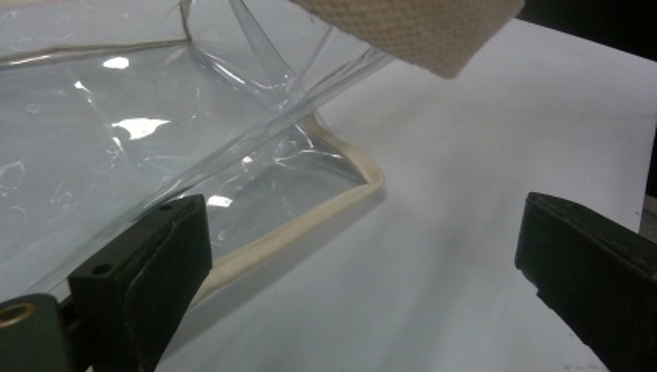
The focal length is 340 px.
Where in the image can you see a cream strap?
(419, 30)

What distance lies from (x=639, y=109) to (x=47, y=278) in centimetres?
48.1

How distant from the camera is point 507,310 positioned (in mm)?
149

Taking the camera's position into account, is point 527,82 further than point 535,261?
Yes

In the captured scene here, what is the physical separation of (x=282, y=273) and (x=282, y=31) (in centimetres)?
29.3

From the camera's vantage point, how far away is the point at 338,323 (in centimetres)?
13.4

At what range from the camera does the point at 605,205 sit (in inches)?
8.43

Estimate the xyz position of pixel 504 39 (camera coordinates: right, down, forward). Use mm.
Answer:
(233, -194, 443)

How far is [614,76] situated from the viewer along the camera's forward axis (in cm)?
39.6

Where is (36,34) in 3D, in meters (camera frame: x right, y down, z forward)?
(-0.238, -0.123, 0.272)

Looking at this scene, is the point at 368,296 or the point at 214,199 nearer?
the point at 368,296

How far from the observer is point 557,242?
0.078 m

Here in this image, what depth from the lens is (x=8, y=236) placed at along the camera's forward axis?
140mm

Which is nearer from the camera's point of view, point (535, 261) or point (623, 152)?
point (535, 261)

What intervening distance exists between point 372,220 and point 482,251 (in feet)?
0.191

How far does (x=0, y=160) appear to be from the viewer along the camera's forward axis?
17.0 centimetres

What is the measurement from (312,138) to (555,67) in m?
0.348

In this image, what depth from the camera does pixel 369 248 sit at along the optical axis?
163 millimetres
